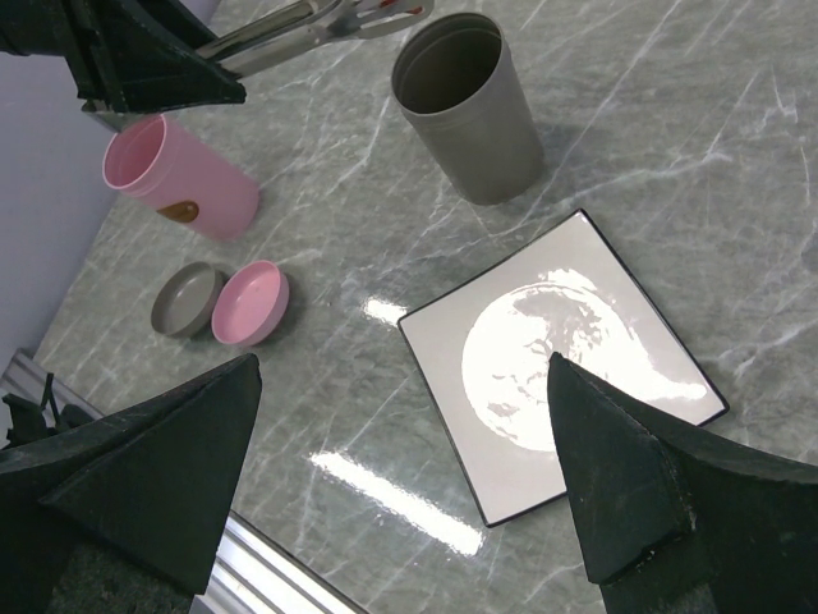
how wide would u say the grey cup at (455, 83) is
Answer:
95 mm
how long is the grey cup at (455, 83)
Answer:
181 mm
